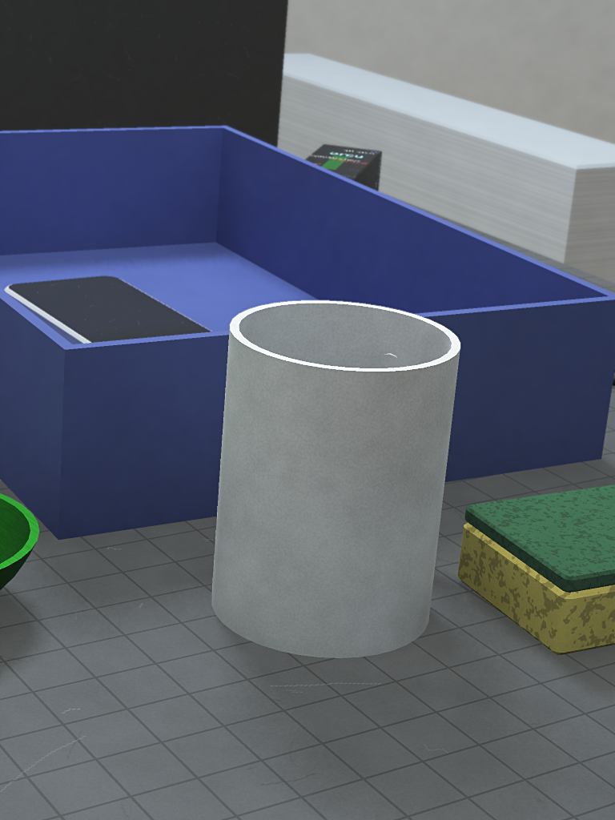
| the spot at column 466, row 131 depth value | 2093 millimetres |
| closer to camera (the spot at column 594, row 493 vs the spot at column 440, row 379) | The spot at column 440, row 379 |
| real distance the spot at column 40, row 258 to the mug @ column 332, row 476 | 492 millimetres |
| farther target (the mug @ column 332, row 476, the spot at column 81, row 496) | The spot at column 81, row 496 |
